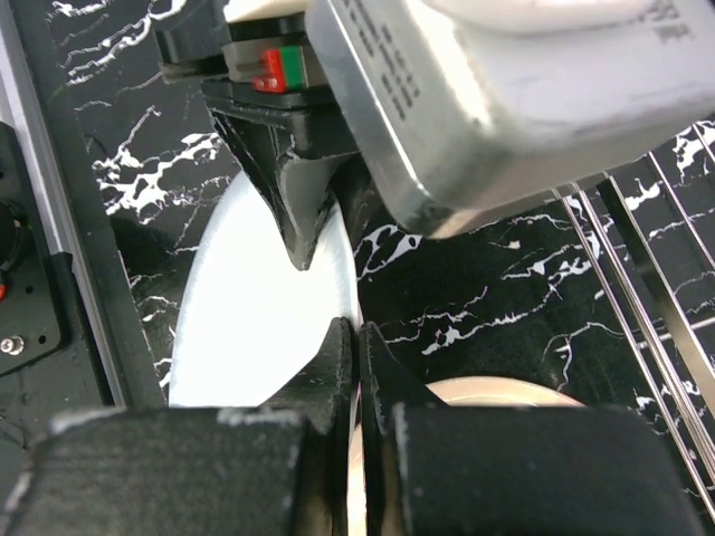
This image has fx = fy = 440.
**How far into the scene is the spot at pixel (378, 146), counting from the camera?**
6.7 centimetres

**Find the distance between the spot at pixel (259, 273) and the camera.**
22.0 centimetres

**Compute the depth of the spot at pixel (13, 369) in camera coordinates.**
31.2 centimetres

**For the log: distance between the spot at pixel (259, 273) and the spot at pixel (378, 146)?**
16.3 centimetres

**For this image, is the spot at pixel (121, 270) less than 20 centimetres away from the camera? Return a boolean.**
false

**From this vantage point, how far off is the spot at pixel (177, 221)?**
32.2 centimetres

